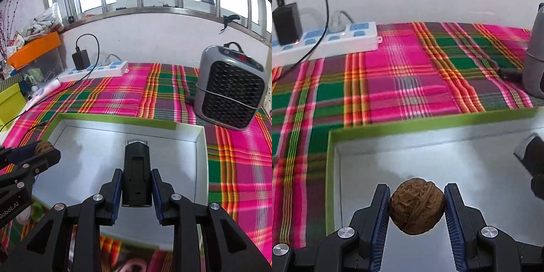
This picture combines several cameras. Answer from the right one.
Give me the width of the brown walnut located at column 417, row 207, please.
[1] 2 in [2] 11 in [3] 1 in [4] 5 in
[3] 1 in
What distance is there between the black charger located at column 287, row 22 and the shallow box located at column 452, row 127?
[1] 6 in [2] 12 in [3] 3 in [4] 2 in
[2] 12 in
Judging from the image, how far is the white power strip located at column 324, row 45 from the brown walnut located at column 417, row 207?
[1] 12 in [2] 23 in
[1] 12 in
